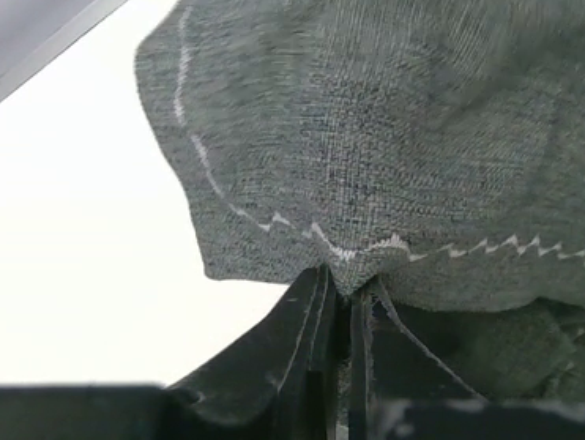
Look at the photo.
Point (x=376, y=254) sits 120 mm from the camera.
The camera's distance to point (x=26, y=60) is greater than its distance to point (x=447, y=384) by 353 mm.
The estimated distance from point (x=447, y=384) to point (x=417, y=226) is 50 mm.
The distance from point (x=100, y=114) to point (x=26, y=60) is 80 mm.
